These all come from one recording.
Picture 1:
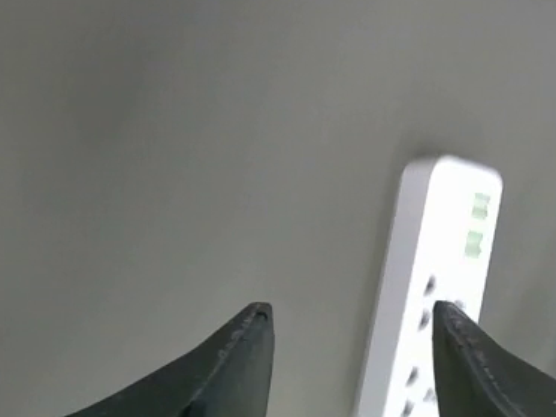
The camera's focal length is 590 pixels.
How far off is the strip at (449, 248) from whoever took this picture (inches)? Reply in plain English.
Around 12.1 in.
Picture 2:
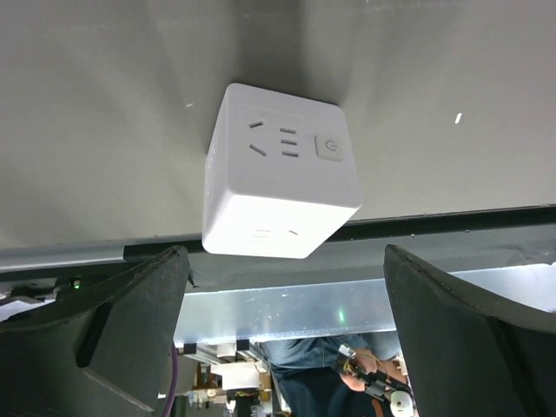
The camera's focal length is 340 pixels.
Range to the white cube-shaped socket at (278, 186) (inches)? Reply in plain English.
Looks like 5.2 in.
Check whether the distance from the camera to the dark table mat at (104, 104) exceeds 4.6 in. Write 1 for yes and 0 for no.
1
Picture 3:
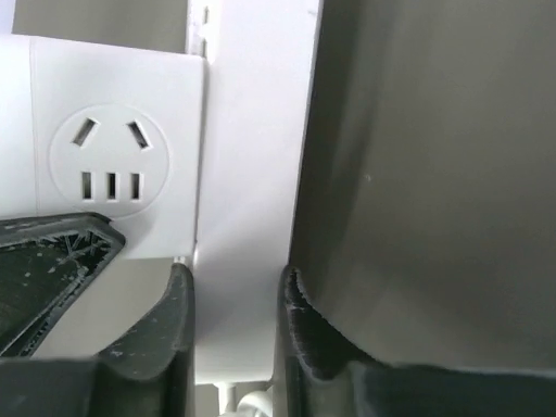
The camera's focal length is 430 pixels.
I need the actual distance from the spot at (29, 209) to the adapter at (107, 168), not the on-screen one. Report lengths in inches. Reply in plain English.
Around 0.9 in.
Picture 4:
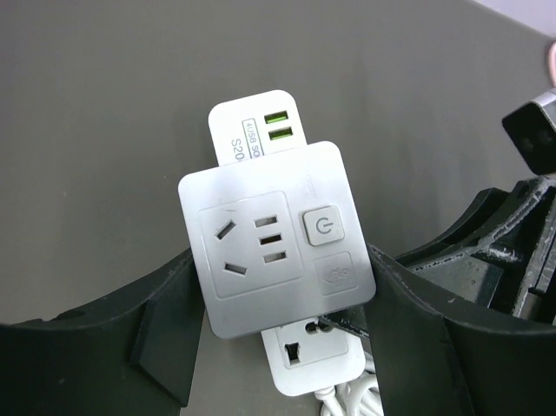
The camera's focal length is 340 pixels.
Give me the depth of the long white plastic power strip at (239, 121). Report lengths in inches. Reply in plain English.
About 7.4 in.
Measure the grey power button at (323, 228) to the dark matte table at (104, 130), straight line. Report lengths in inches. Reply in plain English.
It's about 6.0 in.
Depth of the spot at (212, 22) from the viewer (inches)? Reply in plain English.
Close to 9.5 in.
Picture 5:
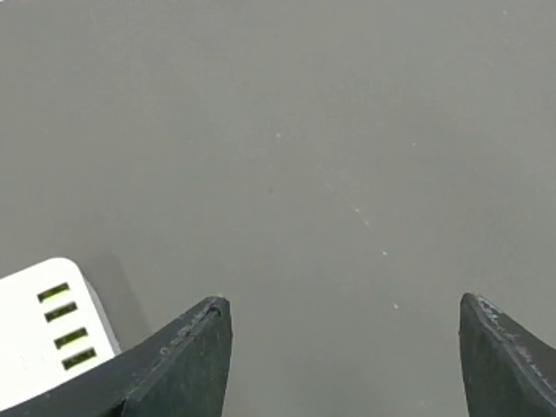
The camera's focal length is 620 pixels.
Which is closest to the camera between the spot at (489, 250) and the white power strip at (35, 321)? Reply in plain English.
the white power strip at (35, 321)
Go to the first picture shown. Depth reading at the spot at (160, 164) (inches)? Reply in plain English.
Around 11.4 in.
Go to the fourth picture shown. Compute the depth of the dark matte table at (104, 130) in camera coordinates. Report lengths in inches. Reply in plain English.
The depth is 7.8 in.
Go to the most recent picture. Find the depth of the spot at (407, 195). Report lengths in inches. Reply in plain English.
The spot at (407, 195) sits about 12.4 in away.
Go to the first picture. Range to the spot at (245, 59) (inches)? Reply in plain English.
I'd estimate 11.9 in.
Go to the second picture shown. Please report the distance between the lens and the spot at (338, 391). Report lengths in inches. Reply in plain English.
Roughly 33.9 in.
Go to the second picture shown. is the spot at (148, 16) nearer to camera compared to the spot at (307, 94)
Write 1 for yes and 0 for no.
1
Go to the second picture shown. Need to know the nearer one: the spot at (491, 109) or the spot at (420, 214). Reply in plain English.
The spot at (491, 109) is nearer.
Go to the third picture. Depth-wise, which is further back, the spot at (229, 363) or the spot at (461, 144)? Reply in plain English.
The spot at (229, 363), I'd say.
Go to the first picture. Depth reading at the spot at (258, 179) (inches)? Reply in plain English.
Around 12.0 in.
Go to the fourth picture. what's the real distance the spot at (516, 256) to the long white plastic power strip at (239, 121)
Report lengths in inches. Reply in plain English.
Estimated: 5.9 in.
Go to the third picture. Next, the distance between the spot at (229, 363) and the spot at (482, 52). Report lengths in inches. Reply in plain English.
Best guess: 4.9 in.
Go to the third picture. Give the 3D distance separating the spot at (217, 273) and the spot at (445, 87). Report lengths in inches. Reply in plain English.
~3.5 in
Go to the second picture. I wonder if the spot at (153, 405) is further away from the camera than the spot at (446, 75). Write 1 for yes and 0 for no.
0
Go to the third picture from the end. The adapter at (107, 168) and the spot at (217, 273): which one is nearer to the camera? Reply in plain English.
The adapter at (107, 168) is in front.
